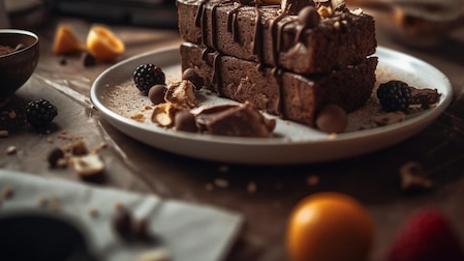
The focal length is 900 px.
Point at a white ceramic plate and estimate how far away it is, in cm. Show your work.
Position in the image: (285, 132)
Endpoints: (96, 107), (437, 116)
Size in pixels = sqrt((437 - 96)^2 + (116 - 107)^2) = 341 px
Physical size: about 20.8 cm
Depth = focal length * physical size / size in pixels = 900 * 20.8 / 341 = 54.9 cm
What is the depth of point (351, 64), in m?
0.609
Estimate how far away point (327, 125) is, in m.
0.571
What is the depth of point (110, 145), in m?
0.575
